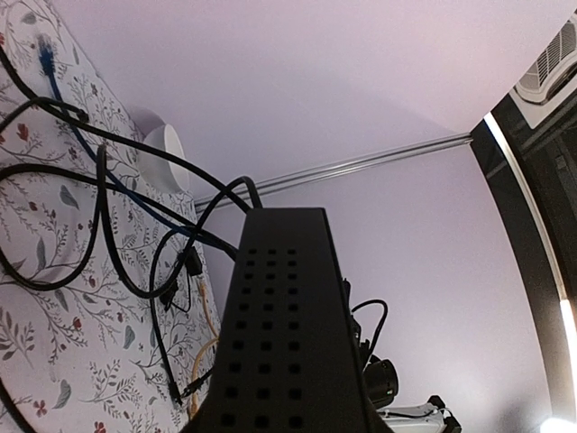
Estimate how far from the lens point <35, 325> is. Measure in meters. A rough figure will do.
It's roughly 0.16 meters from the lens.
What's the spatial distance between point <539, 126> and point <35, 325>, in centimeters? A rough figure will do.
About 255 centimeters, straight-line.
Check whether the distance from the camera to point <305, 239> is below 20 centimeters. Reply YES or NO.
YES.
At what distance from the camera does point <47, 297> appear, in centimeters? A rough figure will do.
It's roughly 18 centimeters from the lens.
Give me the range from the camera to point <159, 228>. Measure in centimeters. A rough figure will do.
The depth is 49 centimeters.
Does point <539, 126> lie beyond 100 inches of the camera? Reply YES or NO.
NO.
